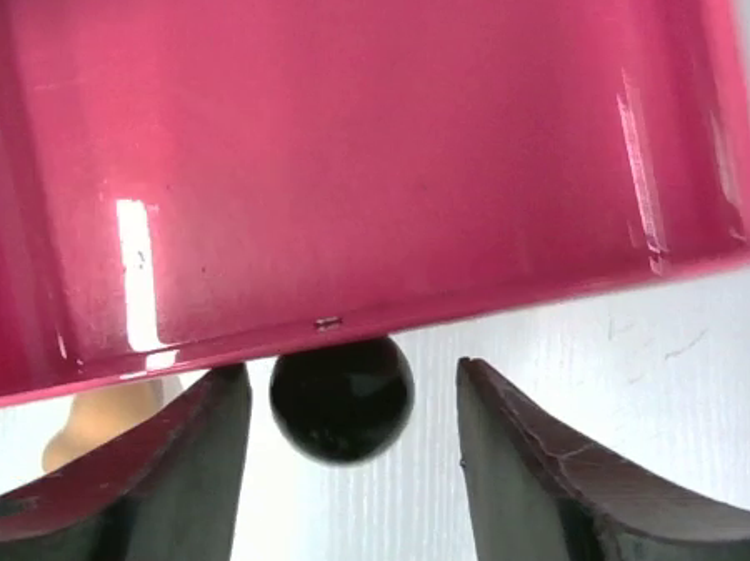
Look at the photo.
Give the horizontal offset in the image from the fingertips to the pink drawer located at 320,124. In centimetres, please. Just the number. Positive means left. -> +0.7
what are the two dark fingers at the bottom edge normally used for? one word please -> gripping
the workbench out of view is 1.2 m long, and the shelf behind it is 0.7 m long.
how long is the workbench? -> the workbench is 1.2 m long.
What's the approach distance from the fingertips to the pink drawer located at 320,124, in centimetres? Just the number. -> 5.2
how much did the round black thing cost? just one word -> unknown
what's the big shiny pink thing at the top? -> it's a shallow pink tray or drawer with raised edges.
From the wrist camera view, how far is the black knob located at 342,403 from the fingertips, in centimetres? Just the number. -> 1.7
